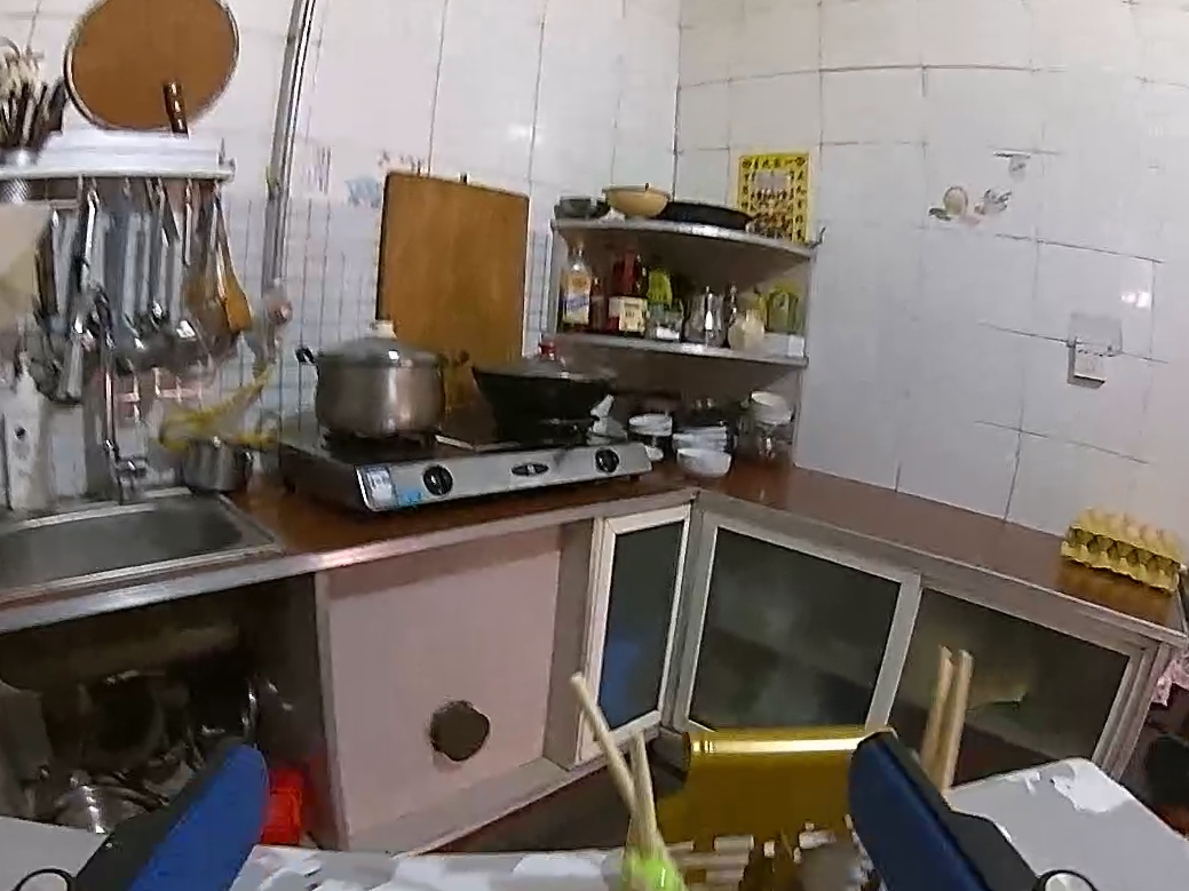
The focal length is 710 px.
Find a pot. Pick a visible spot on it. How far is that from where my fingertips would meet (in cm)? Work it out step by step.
Where the fingertips would meet: pixel (552, 731), depth ≈ 13.1 cm
Pot: pixel (379, 387), depth ≈ 118.9 cm
Forward = object depth - fingertip depth = 118.9 - 13.1 = 105.8 cm
Right of the fingertips ≈ -30.4 cm
Down from the fingertips ≈ -31.3 cm
Straight-line distance = sqrt(forward^2 + right^2 + down^2) = sqrt(105.8^2 + (-30.4)^2 + (-31.3)^2) = 114.4 cm
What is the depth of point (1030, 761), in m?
1.125
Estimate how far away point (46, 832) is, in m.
0.359
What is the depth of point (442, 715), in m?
1.308
